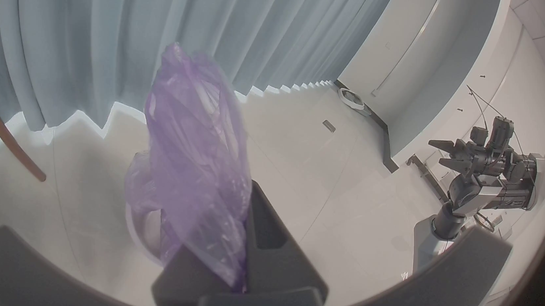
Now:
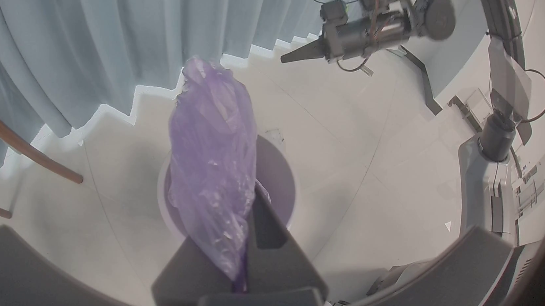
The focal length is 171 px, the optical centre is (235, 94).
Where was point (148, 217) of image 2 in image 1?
[103, 229]
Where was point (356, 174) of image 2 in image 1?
[305, 220]
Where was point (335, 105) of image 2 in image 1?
[294, 155]
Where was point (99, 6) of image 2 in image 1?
[105, 25]
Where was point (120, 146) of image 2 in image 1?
[87, 156]
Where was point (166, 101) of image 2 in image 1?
[138, 124]
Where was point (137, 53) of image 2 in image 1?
[125, 73]
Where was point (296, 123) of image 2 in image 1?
[255, 166]
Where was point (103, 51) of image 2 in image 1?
[97, 65]
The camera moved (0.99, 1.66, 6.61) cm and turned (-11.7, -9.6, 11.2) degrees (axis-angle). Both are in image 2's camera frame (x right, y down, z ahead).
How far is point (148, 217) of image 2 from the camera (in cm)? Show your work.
Match in image 1: (103, 229)
Lens distortion: too large to triangulate
Estimated depth ~ 35.9 cm
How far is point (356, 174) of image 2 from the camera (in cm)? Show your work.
Match in image 1: (305, 220)
Lens distortion: too large to triangulate
Estimated depth ~ 53.4 cm
